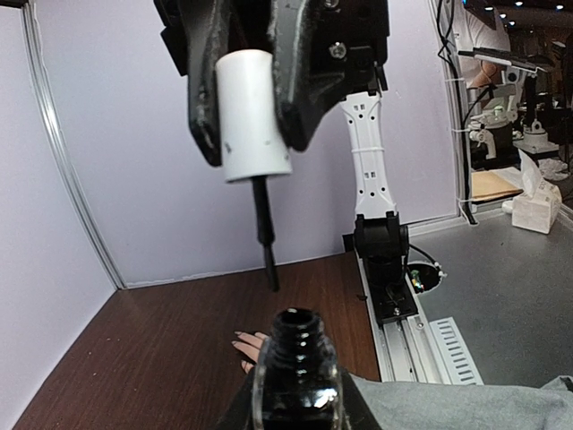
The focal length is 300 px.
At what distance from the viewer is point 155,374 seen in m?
0.451

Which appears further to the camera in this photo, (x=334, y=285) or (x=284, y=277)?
(x=284, y=277)

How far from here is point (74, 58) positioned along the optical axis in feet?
1.887

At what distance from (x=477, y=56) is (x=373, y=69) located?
0.555m

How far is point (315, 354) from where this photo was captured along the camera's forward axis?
0.065 meters

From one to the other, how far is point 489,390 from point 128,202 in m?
0.847

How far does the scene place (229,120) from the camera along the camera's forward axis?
0.207 feet

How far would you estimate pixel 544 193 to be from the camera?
499 mm

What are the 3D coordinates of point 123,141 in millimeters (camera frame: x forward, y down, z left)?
(664, -210, 436)

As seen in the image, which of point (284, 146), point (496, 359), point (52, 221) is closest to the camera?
point (284, 146)

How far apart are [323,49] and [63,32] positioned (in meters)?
0.910

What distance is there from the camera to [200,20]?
72mm

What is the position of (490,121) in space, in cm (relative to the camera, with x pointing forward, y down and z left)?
(94.6, -39.6, -75.3)

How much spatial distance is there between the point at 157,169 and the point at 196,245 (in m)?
0.222

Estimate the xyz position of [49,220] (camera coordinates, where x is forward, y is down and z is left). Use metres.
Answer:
(0.623, -0.010, 0.654)

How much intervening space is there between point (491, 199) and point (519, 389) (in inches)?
24.62

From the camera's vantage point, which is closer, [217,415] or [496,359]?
[496,359]

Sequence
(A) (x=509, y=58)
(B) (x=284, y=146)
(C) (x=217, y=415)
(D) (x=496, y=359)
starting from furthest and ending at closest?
(A) (x=509, y=58)
(C) (x=217, y=415)
(D) (x=496, y=359)
(B) (x=284, y=146)

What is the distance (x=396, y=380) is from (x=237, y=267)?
1.728 feet

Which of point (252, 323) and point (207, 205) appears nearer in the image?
point (252, 323)

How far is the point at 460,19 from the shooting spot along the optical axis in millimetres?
483

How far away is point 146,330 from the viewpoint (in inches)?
22.98

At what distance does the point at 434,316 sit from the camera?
42.6 centimetres
